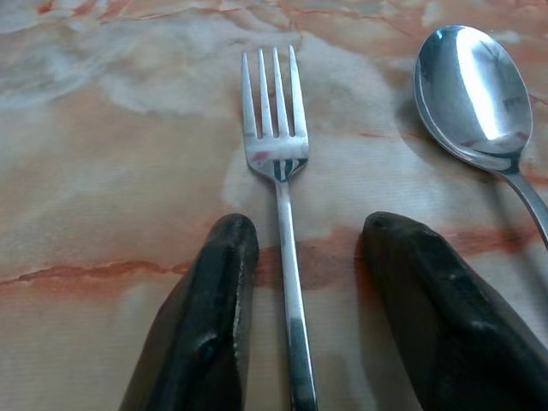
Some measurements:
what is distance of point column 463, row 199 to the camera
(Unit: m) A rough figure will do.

0.11 meters

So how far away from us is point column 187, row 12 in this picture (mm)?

172 millimeters

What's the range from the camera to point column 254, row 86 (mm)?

140 millimeters

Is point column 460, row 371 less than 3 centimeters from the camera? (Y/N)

N

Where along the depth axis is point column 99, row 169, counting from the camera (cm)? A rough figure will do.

12 centimeters

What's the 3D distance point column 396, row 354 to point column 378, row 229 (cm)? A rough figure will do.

3 centimeters

